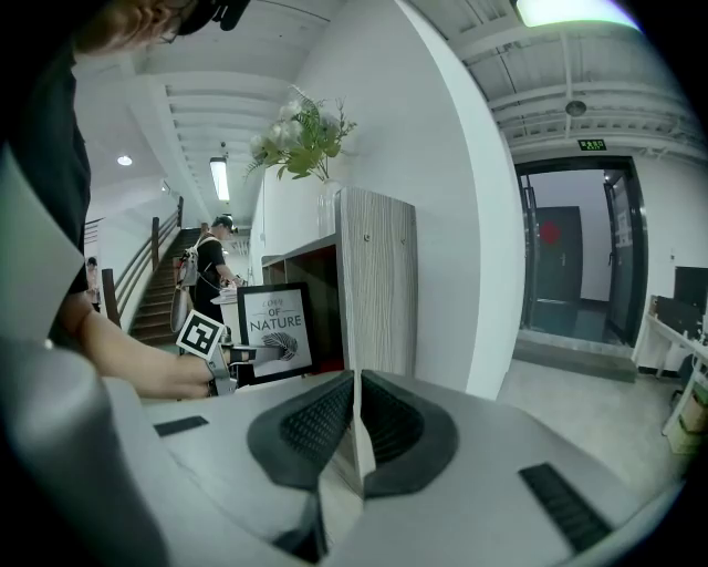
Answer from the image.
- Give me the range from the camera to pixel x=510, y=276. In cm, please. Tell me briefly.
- Pixel x=510, y=276 is at a depth of 22.1 cm.
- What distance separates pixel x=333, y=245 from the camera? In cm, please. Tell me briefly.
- The estimated depth of pixel x=333, y=245 from the camera is 18.5 cm.
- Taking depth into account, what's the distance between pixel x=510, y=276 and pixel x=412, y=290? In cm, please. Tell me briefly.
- Pixel x=510, y=276 and pixel x=412, y=290 are 17.6 cm apart.
